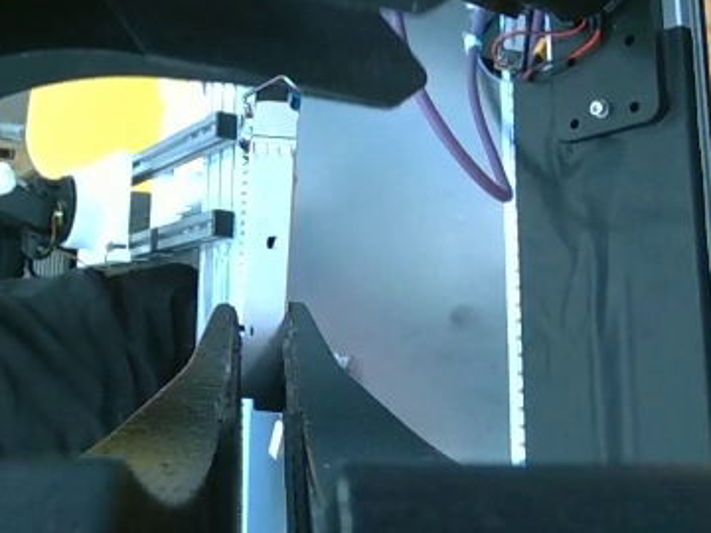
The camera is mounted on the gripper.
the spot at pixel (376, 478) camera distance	4cm
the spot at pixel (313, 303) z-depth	70cm
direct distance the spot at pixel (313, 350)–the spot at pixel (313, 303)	58cm
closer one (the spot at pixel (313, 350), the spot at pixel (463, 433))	The spot at pixel (313, 350)
